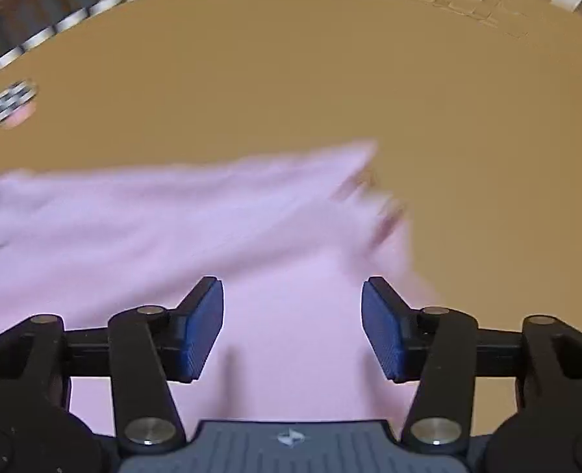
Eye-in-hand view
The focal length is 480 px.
> Of the point at (283, 191) and the point at (380, 5), which lies nearer to the camera?
The point at (283, 191)
> What's the front-to-back distance from the point at (1, 363) to the point at (40, 236), relative to the camera?
24.2 cm
> The point at (486, 239): more than 10 cm from the lens or not? (Y/N)
Y
